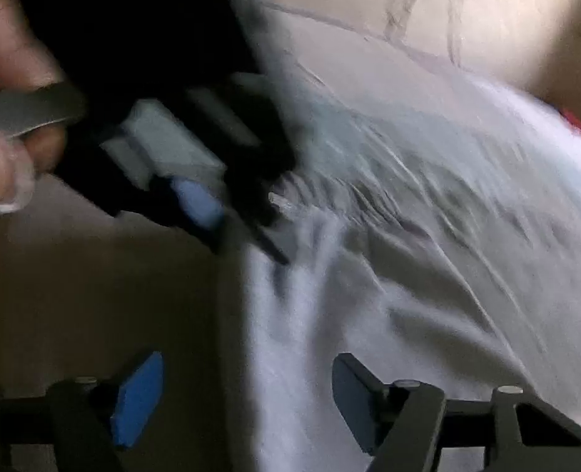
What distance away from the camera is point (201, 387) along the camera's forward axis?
18.1 cm

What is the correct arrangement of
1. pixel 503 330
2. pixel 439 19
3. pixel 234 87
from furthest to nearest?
pixel 439 19
pixel 503 330
pixel 234 87

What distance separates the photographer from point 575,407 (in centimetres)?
24.5

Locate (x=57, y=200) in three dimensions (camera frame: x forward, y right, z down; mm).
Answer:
(233, -128, -21)

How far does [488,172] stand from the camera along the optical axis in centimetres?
50.6

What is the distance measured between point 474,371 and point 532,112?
1.010 meters

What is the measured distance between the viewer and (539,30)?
1879 mm

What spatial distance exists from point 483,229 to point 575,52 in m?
2.405

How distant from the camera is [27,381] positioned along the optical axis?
6.02 inches

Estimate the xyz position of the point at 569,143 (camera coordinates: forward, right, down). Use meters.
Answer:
(0.953, 0.670, -0.223)

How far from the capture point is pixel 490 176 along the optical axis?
0.497m

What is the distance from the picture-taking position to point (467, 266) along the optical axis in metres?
0.324

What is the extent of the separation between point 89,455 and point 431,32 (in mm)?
1946

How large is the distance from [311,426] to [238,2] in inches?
6.29

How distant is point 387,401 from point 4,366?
14.7cm

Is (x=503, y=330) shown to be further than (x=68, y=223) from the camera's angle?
Yes

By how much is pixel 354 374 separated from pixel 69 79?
0.382 ft

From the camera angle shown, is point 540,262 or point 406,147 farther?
point 406,147

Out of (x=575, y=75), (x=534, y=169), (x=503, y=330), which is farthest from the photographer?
(x=575, y=75)

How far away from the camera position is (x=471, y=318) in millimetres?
277

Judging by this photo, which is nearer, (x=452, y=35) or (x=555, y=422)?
(x=555, y=422)

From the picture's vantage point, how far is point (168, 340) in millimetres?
193

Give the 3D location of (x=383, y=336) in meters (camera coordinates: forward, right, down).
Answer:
(0.239, 0.050, 0.053)
